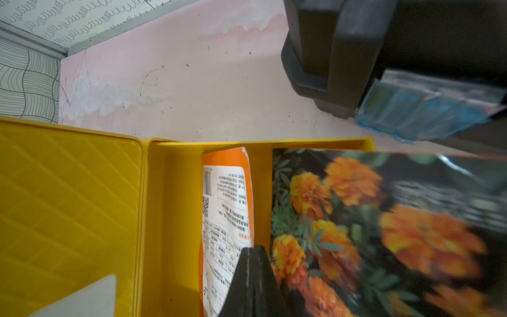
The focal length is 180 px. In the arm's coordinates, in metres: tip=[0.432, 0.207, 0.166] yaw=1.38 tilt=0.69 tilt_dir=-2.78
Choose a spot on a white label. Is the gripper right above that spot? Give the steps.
White label: pixel (226, 229)
Where the gripper would land: (275, 232)
Gap right in the picture ≈ -0.024 m
Gap up in the picture ≈ 0.008 m
Picture right, in the arm's axes = (cos(yaw), sin(yaw)) = (cos(1.38), sin(1.38)) = (0.190, 0.982)
Picture up, in the arm's axes = (-sin(yaw), cos(yaw)) = (-0.982, 0.190)
Move = gap right × picture right + gap up × picture up = -0.024 × (0.190, 0.982) + 0.008 × (-0.982, 0.190) = (-0.012, -0.022) m
Target = tip + move = (0.432, 0.207) + (-0.012, -0.022) = (0.420, 0.185) m
Length of the move = √((-0.012)² + (-0.022)²) = 0.025 m
Lined up (within 0.02 m)? 0.025 ≥ 0.02, so no
